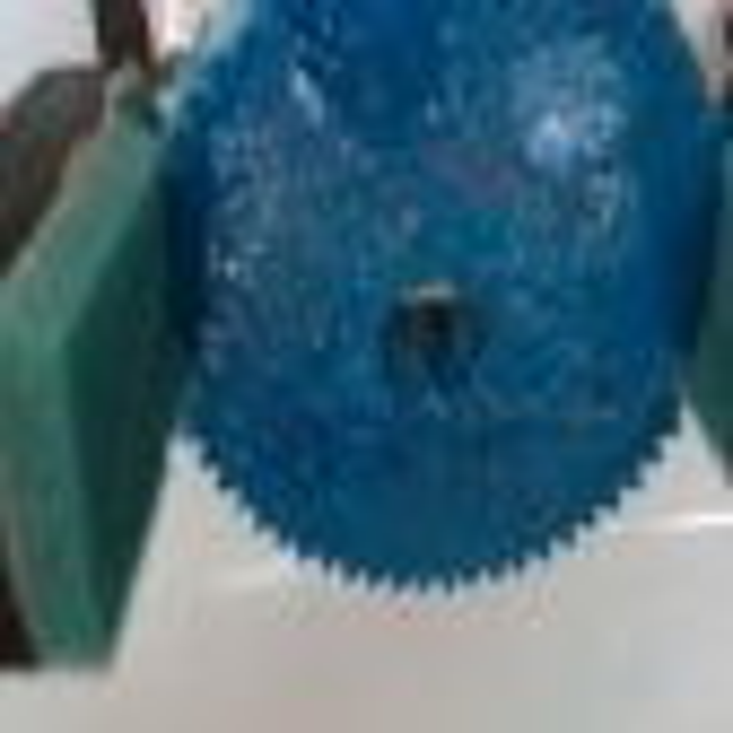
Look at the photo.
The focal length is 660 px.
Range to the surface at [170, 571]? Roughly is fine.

About 40 centimeters

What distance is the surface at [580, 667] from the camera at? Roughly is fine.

About 42 centimeters

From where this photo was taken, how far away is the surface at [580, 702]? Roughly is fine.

About 43 centimeters

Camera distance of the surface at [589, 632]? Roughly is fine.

About 42 centimeters

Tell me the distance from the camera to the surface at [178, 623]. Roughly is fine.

About 41 centimeters

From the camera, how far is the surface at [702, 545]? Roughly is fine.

About 40 centimeters

